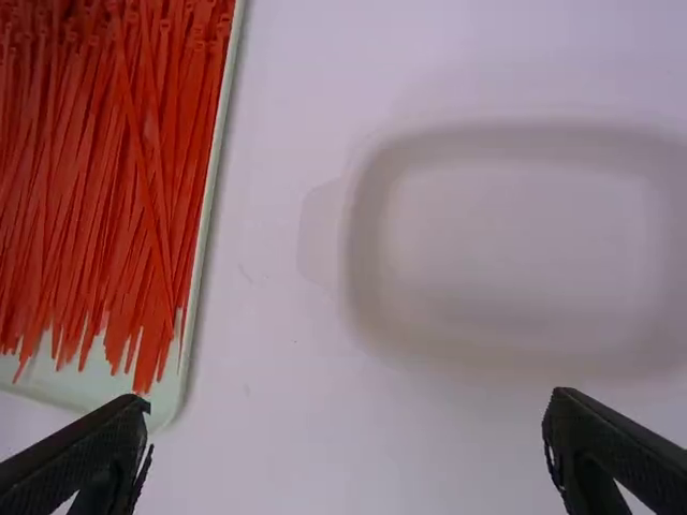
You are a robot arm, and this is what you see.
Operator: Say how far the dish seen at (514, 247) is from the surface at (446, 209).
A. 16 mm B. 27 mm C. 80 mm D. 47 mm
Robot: D. 47 mm
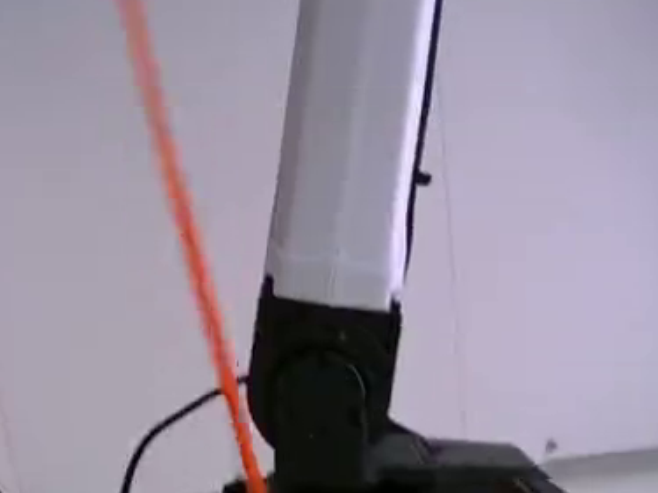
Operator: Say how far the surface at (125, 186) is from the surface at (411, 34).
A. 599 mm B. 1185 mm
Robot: A. 599 mm
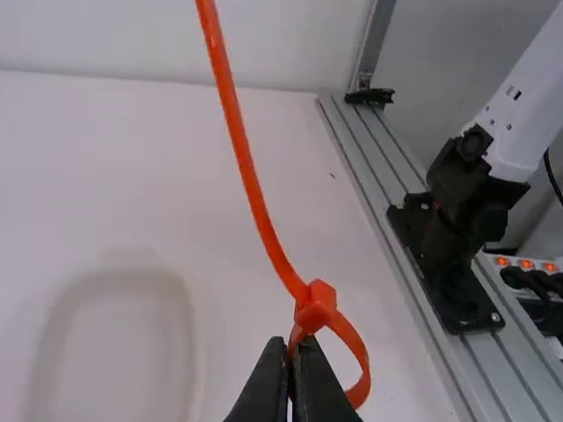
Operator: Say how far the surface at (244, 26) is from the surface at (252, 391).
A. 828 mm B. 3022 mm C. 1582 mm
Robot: A. 828 mm
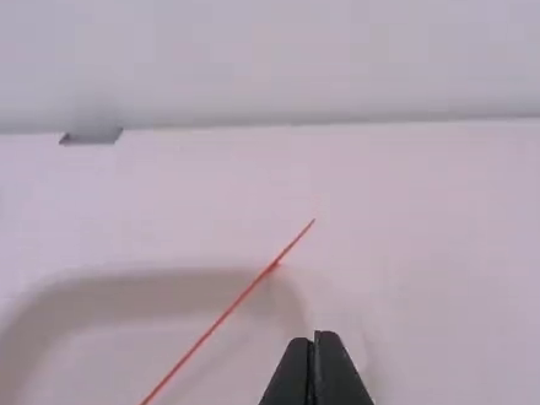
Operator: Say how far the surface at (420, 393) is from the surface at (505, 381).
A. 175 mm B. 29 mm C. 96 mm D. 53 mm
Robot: D. 53 mm
